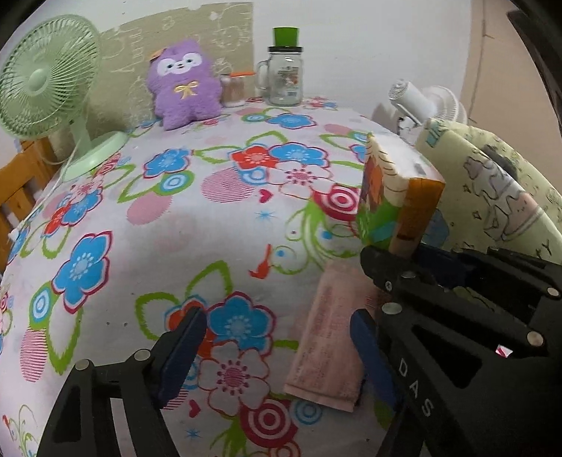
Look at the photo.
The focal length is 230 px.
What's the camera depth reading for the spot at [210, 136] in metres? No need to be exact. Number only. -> 0.33
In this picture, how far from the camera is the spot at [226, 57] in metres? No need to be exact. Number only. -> 0.43
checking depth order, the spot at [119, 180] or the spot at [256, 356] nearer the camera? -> spot at [256, 356]
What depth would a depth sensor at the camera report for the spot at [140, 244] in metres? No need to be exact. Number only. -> 0.17
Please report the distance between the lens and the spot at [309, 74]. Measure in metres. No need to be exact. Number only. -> 0.54
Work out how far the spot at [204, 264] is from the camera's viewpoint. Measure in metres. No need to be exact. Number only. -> 0.16
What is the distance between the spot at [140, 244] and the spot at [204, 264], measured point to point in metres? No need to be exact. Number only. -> 0.07
